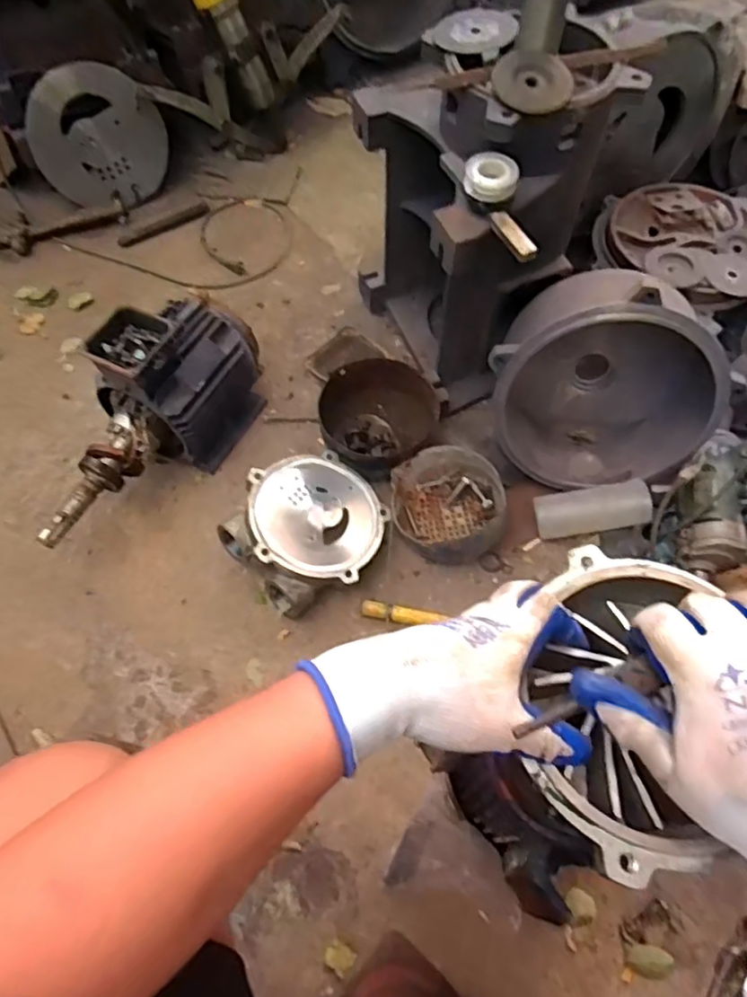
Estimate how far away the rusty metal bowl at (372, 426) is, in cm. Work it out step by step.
Endpoints: (377, 357), (377, 480)
Physical span: about 20.2 cm
Span in the image = 480 - 357 = 123 px
Focal length: about 620 px
Depth = focal length * physical span / span in the image = 620 * 20.2 / 123 = 101.8 cm
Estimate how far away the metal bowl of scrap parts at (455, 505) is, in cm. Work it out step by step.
Endpoints: (448, 445), (448, 565)
Physical span: about 18.4 cm
Span in the image = 565 - 445 = 120 px
Depth = focal length * physical span / span in the image = 620 * 18.4 / 120 = 95.1 cm
